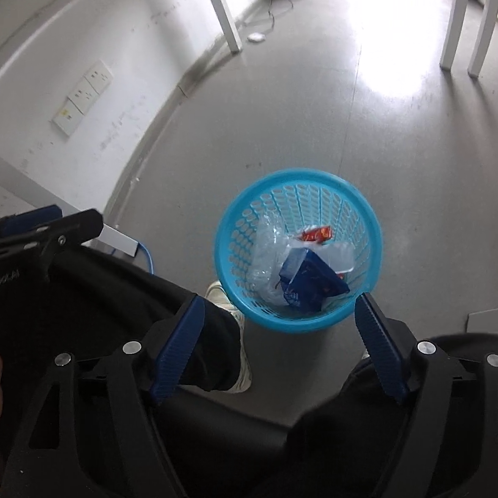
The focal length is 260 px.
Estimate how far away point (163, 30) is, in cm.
73.0
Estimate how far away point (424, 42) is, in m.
0.920
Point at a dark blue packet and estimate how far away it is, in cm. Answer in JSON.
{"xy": [302, 279], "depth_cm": 43.2}
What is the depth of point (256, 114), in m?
0.867
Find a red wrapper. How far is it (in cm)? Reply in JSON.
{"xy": [315, 234], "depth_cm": 55.5}
